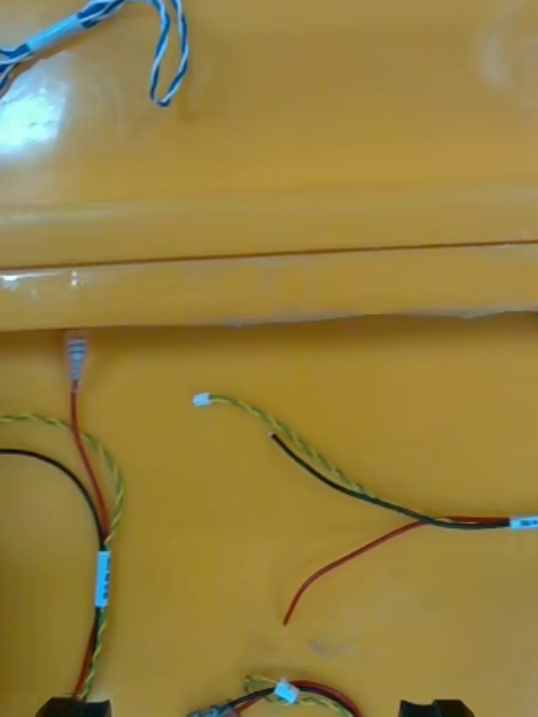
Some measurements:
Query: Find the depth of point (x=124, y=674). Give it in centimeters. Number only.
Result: 24.7
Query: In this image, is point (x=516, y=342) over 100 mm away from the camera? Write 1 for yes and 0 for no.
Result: 1
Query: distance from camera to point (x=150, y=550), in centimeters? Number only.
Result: 23.8
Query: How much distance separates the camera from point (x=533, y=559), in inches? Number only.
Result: 9.0
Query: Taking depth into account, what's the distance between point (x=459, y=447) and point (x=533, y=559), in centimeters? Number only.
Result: 5.2
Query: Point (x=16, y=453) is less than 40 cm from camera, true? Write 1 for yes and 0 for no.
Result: 1
